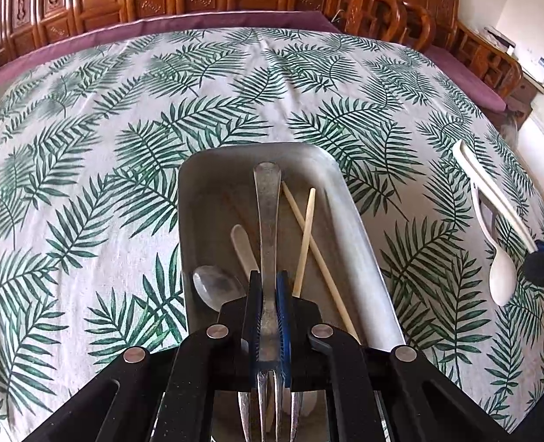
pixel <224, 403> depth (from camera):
15 cm
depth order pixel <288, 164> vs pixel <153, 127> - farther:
pixel <153, 127>
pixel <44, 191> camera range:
22 cm
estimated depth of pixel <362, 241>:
18 cm
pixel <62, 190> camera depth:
22 cm
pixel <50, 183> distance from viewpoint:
23 cm
